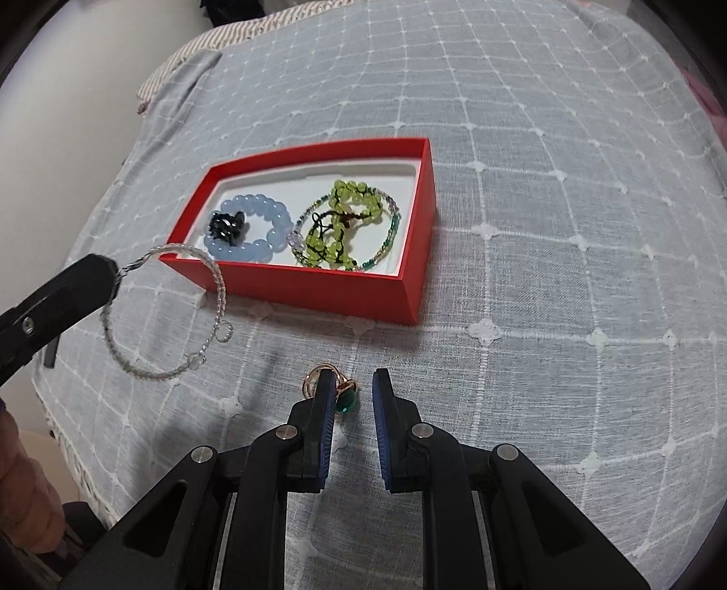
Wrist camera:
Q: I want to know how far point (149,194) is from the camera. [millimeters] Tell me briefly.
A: Looking through the camera, point (149,194) is about 378mm away.
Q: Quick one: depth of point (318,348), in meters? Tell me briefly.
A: The depth of point (318,348) is 0.164m.
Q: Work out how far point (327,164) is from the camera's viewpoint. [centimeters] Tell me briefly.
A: In camera coordinates, point (327,164) has a depth of 16.6cm.
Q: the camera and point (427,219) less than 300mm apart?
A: Yes.
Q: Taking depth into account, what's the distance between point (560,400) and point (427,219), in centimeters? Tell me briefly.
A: Between point (560,400) and point (427,219), the distance is 12.5cm.
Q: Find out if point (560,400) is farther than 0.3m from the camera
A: No.
